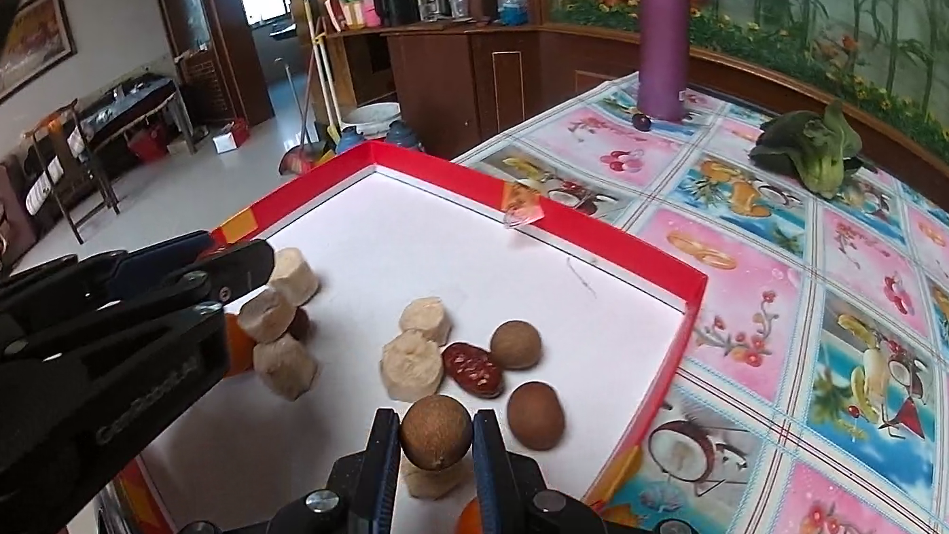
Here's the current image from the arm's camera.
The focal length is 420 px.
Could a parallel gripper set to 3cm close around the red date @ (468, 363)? yes
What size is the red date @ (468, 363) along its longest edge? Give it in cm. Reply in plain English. Somewhere around 3.0cm.
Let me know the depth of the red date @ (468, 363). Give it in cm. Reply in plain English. Looks like 17.3cm.
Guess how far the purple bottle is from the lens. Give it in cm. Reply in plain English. Looks like 33.7cm.
